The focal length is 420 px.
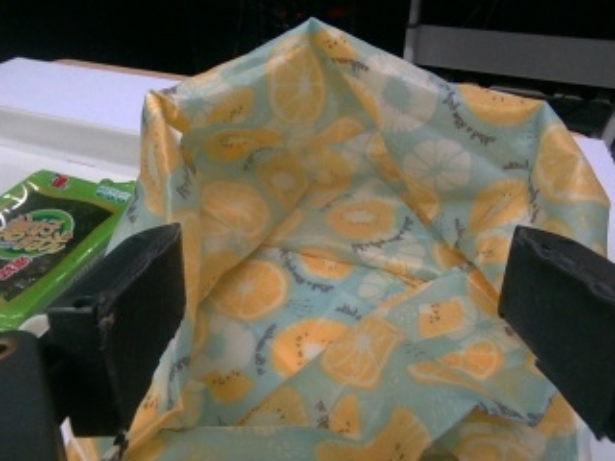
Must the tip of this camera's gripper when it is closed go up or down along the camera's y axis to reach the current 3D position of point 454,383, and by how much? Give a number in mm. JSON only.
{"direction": "down", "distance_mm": 55}

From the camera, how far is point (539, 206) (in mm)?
220

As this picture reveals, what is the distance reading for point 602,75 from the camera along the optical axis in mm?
1498

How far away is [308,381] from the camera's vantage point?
0.651ft

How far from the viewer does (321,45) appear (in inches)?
9.16

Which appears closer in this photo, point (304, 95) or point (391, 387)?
point (391, 387)

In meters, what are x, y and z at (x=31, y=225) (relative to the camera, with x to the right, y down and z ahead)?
(-0.190, -0.003, 0.284)

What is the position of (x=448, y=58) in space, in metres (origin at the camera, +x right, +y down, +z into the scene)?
(0.568, -0.692, 1.683)

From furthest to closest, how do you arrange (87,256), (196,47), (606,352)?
(196,47)
(87,256)
(606,352)

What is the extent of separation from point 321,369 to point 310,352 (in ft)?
0.10

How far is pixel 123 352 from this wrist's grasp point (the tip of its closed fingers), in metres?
0.06

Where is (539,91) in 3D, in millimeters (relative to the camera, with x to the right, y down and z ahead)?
(1068, -643, 1930)

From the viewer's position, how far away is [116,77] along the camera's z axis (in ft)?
1.85

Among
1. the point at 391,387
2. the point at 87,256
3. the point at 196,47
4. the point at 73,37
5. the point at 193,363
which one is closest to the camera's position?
the point at 391,387

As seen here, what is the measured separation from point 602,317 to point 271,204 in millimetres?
230

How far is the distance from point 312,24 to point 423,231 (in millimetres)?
146

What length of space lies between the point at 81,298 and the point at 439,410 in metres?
0.14

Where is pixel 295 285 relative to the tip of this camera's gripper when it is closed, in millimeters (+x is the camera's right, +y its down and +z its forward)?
(-15, 29, 157)

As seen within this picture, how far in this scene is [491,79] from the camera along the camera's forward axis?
196.5 cm

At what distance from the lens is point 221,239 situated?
0.24 meters

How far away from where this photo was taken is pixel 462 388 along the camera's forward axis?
16.5cm

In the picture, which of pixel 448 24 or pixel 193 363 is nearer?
pixel 193 363

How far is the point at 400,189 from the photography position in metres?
0.30

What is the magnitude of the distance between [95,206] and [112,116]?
0.22 m

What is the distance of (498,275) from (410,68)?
122mm

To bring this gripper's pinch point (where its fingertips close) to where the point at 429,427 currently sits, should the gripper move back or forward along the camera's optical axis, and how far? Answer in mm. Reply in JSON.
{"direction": "forward", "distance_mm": 42}

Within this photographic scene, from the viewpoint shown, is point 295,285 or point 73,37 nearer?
point 295,285
